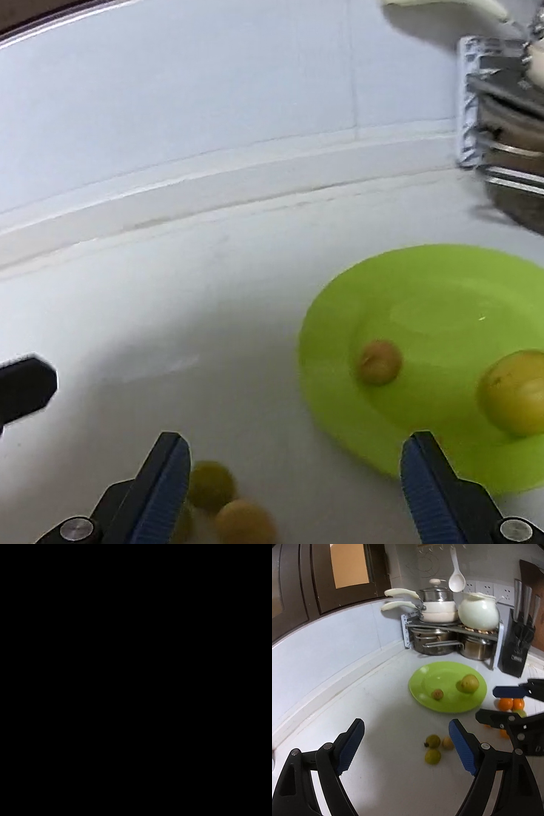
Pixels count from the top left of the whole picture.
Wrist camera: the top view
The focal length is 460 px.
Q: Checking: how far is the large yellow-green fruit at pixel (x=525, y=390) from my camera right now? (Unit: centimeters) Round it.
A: 21 cm
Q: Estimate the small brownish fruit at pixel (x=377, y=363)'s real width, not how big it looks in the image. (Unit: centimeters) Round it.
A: 3 cm
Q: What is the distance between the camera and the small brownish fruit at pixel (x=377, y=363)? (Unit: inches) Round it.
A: 11 in
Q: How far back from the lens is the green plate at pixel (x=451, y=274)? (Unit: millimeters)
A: 346 mm
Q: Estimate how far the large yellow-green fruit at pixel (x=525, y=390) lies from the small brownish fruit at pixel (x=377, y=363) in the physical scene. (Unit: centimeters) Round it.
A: 9 cm
